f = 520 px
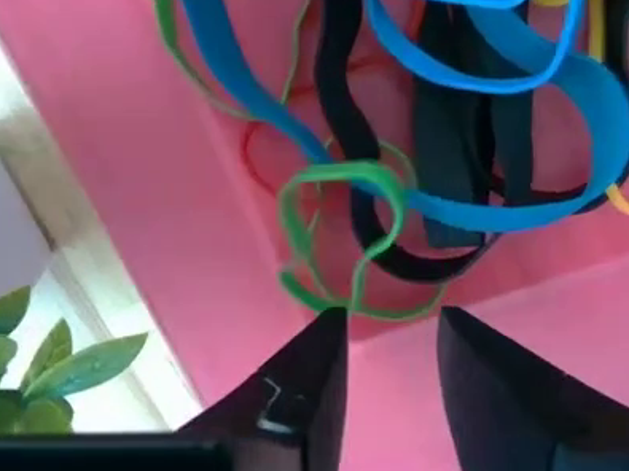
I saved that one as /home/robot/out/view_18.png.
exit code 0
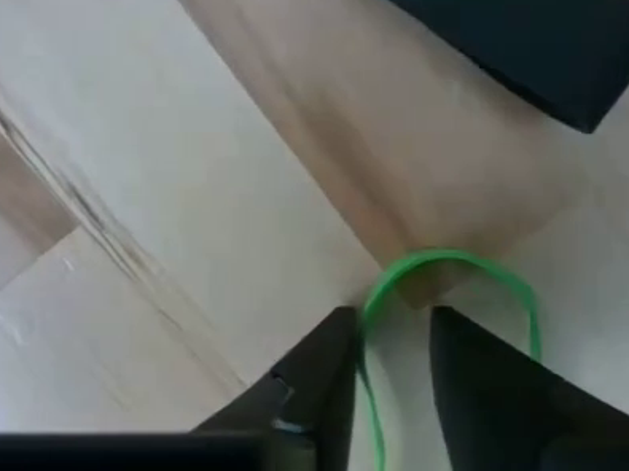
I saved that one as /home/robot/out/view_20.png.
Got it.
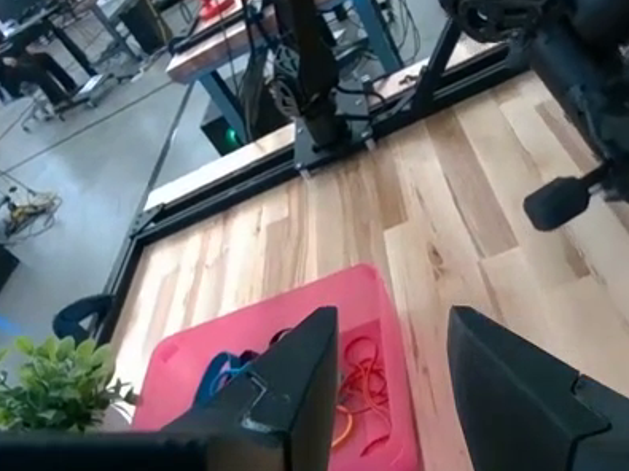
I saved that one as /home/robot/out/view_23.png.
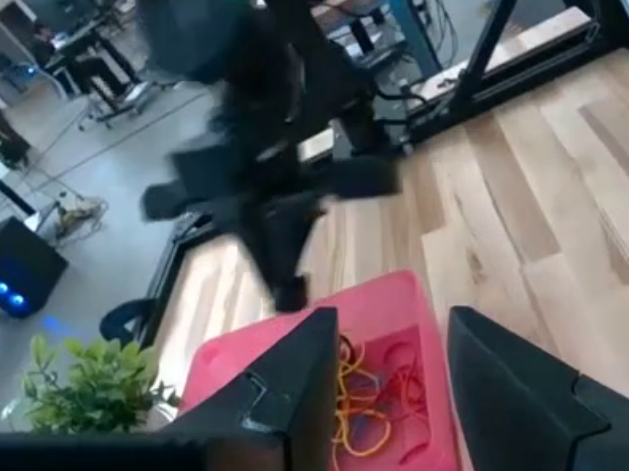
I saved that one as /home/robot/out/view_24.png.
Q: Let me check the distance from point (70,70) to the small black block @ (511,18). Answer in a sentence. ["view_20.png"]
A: Point (70,70) and the small black block @ (511,18) are 8.0 centimeters apart.
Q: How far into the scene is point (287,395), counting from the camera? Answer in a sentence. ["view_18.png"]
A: The camera sees point (287,395) at a depth of 6.8 centimeters.
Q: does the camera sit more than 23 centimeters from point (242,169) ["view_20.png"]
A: No
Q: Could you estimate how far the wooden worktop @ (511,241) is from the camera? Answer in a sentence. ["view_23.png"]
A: The wooden worktop @ (511,241) appears at a camera distance of 49.0 centimeters.
